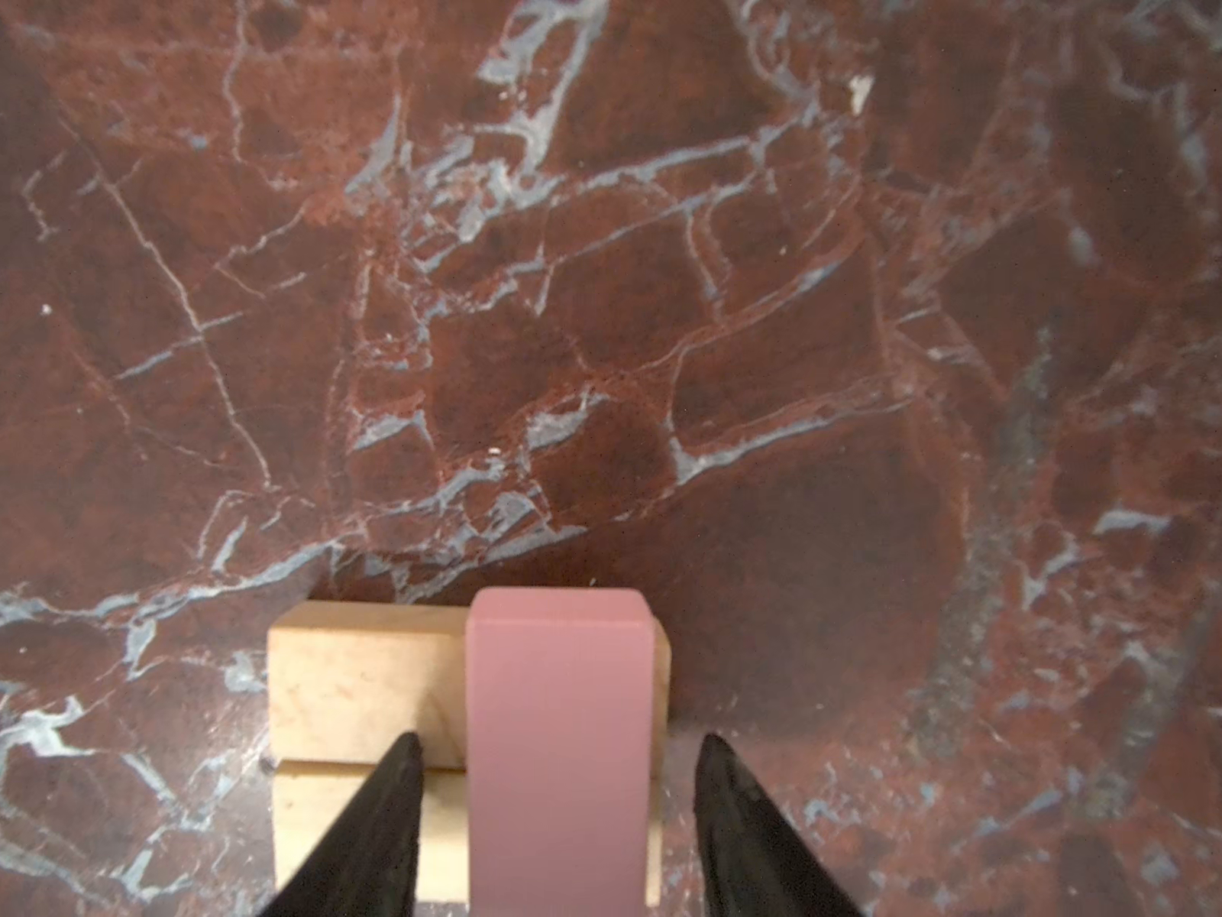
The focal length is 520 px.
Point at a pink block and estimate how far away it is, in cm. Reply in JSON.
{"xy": [559, 647], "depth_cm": 8.0}
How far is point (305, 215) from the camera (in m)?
0.103
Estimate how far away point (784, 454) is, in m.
0.107
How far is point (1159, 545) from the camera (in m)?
0.108
